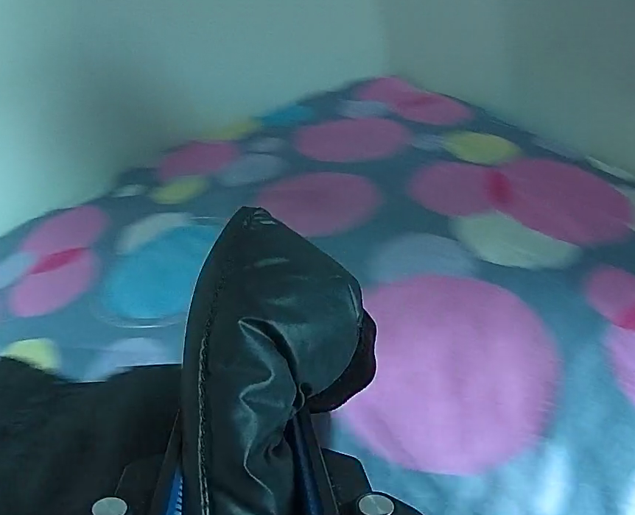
* **depth reading for point x=127, y=335:** 15 inches.
* **distance point x=258, y=151 to point x=121, y=165:** 9 inches.
* **point x=90, y=67 camera distance:** 23 inches.
* **point x=127, y=335 to point x=90, y=67 dist:** 18 inches.
* **point x=180, y=69 camera depth:** 26 inches.
* **distance from point x=180, y=69 to point x=158, y=17:** 4 inches.
